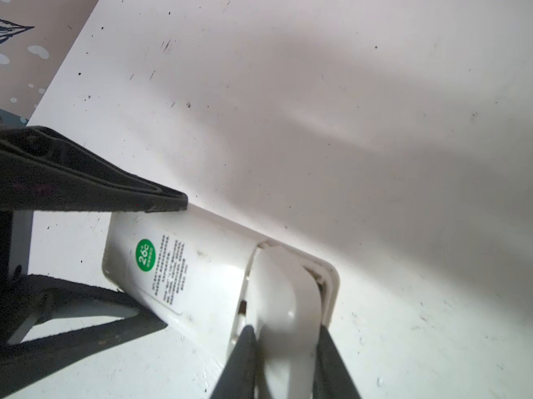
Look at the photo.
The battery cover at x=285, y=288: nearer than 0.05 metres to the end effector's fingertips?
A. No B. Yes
B
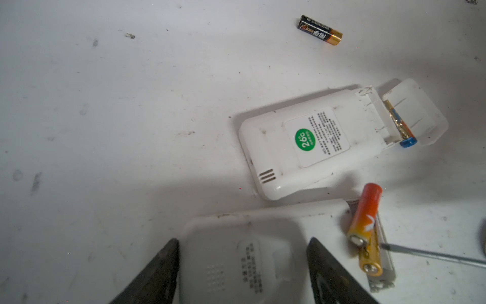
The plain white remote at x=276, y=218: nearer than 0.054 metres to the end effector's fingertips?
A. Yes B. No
A
